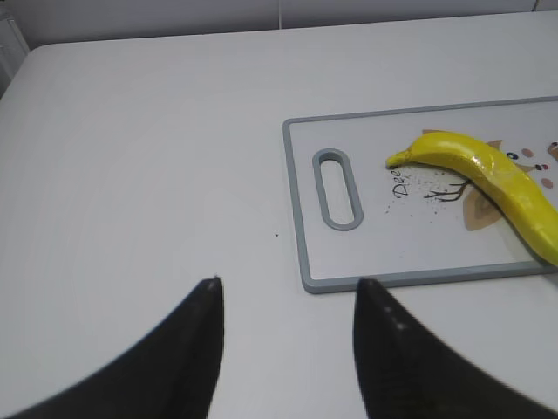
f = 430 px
Depth of the cutting board at (301,218) from the viewer? (in cm) Answer in a sentence. Answer: The z-distance from the camera to the cutting board at (301,218) is 42.0 cm.
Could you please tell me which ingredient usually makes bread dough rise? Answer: Yeast
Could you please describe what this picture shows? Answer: A yellow banana rests on a white cutting board with a grey rim and a handle slot, on a plain white surface, with two dark, blurry gripper fingers at the bottom edge.
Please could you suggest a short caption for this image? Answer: Banana on a grey-rimmed cutting board
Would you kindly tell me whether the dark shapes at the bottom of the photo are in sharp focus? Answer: No, they're blurry.
